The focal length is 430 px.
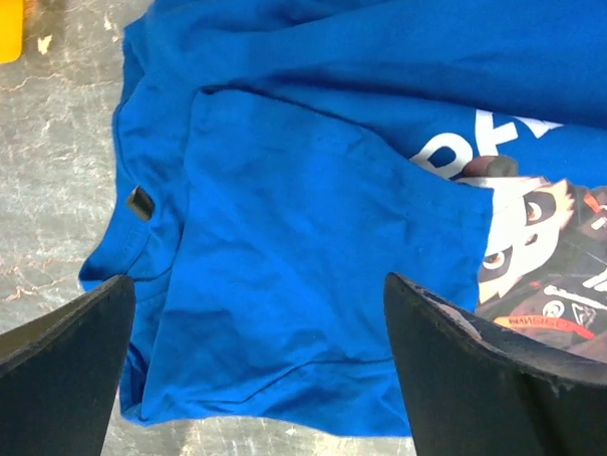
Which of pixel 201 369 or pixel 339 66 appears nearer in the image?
pixel 339 66

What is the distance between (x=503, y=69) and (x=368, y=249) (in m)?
0.108

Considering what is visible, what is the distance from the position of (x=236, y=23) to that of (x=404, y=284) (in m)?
0.138

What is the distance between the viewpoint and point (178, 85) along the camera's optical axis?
0.651 feet

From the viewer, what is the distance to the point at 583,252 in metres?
0.242

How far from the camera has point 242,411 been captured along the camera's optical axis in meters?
0.278

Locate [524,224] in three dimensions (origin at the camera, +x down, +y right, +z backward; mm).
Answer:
(-2, 115, -238)

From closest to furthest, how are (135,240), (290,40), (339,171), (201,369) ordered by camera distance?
(290,40), (339,171), (135,240), (201,369)

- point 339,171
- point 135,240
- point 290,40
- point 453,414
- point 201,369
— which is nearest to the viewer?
point 453,414

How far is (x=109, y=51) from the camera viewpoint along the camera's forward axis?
21.7 centimetres

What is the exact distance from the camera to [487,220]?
0.217 m

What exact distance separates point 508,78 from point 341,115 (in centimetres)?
7.7

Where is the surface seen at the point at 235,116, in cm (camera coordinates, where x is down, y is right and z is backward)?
(-5.5, -3.4, -21.3)

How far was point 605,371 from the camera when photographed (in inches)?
2.94

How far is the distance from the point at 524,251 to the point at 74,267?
0.268 metres

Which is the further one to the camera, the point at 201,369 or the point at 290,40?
the point at 201,369

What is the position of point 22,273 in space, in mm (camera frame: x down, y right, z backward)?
(31, -188, -272)

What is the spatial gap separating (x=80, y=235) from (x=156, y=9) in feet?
0.467

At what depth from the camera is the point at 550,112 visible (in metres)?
0.215

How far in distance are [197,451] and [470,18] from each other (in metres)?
0.329

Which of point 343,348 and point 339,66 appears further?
point 343,348

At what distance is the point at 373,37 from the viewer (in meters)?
0.197

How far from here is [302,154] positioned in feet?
0.728
